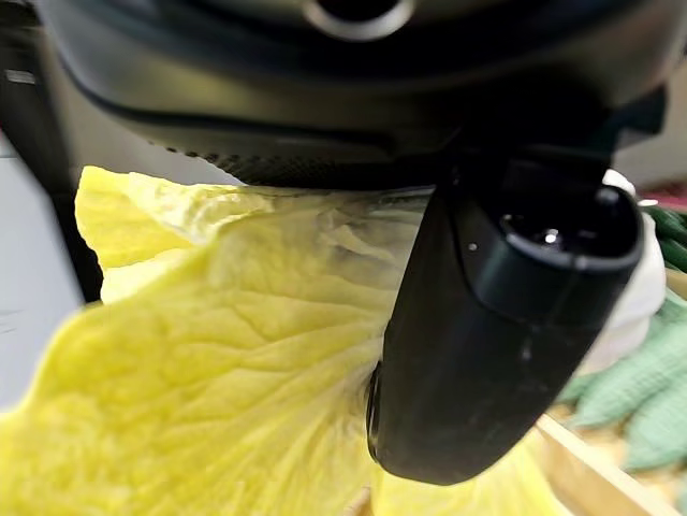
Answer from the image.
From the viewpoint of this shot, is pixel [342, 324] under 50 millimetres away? No.
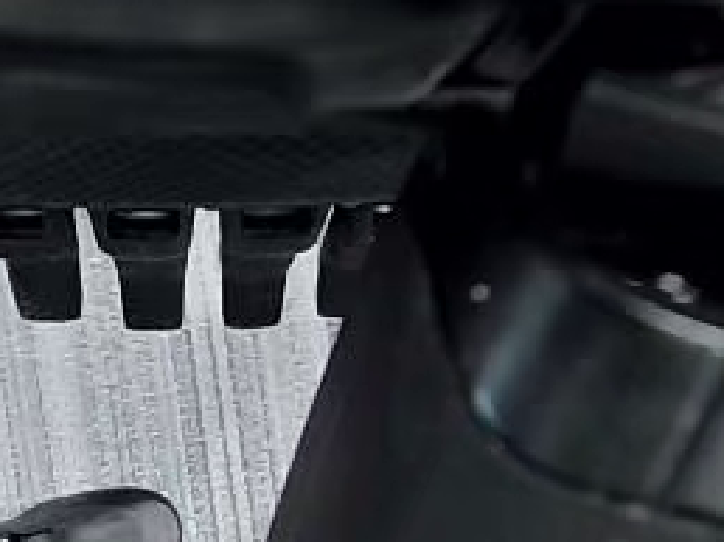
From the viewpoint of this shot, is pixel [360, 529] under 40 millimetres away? No.
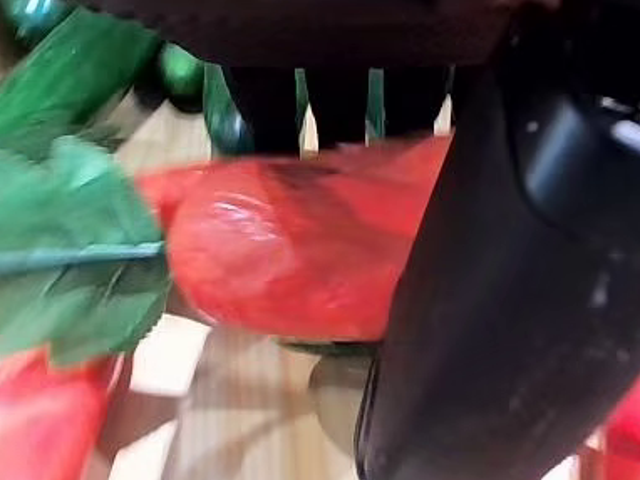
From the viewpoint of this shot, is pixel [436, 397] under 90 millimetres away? Yes.
